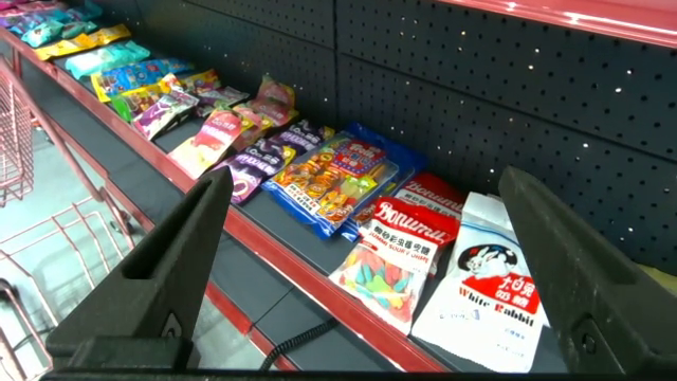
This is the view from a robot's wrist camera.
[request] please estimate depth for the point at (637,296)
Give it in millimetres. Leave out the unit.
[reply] 74
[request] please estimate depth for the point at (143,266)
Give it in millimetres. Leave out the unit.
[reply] 83
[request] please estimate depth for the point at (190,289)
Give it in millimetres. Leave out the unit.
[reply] 92
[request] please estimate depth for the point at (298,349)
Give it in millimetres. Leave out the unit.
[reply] 822
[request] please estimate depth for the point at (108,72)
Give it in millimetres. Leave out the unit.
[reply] 892
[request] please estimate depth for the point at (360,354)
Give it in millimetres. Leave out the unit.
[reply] 808
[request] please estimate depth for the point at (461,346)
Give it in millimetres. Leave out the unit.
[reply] 414
